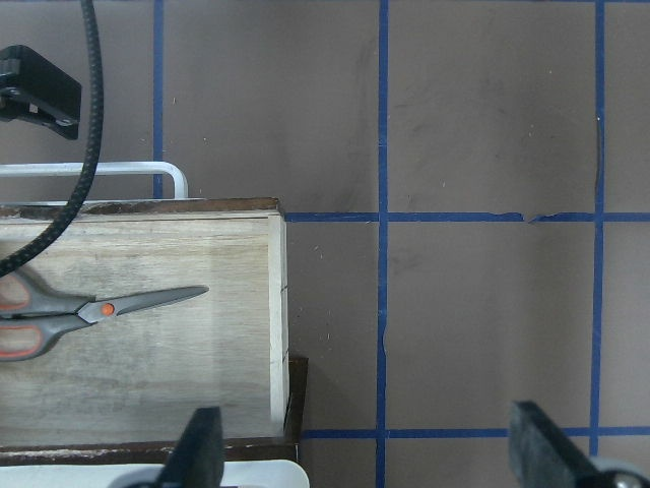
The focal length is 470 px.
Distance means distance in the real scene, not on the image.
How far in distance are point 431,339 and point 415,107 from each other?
24.9cm

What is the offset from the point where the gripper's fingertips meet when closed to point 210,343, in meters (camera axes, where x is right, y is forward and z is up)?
(-0.106, 0.224, -0.021)

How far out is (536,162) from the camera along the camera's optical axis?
506mm

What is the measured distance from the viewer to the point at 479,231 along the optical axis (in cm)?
50.8

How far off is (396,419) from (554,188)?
302mm

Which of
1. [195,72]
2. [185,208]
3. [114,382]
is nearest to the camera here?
[185,208]

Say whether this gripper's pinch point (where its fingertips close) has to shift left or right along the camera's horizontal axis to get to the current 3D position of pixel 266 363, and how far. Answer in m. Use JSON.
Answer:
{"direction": "left", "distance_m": 0.061}

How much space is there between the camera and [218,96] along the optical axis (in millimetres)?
498

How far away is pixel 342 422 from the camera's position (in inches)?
20.13

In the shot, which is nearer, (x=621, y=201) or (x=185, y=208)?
(x=185, y=208)

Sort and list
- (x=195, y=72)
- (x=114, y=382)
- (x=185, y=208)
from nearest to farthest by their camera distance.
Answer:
1. (x=185, y=208)
2. (x=114, y=382)
3. (x=195, y=72)

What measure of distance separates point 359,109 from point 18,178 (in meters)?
0.367

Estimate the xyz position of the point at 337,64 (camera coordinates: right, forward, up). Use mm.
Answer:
(12, 499, 191)

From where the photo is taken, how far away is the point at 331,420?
511 millimetres

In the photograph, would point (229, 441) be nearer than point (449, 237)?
Yes

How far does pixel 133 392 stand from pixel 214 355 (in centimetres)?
7.1

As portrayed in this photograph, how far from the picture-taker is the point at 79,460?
317 mm

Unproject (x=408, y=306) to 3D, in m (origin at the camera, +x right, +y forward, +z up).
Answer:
(0.089, 0.509, -0.065)

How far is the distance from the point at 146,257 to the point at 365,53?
1.002ft

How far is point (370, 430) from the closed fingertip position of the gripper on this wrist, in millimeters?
381

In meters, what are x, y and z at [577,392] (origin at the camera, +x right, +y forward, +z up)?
(0.275, 0.515, -0.161)

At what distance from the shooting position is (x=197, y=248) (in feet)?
1.274

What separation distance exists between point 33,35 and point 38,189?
0.162 metres

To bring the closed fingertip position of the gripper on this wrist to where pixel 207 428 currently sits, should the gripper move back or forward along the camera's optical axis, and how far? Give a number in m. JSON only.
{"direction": "back", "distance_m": 0.029}

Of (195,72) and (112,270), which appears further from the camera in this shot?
(195,72)

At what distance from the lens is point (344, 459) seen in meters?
0.512

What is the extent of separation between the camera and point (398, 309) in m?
0.509
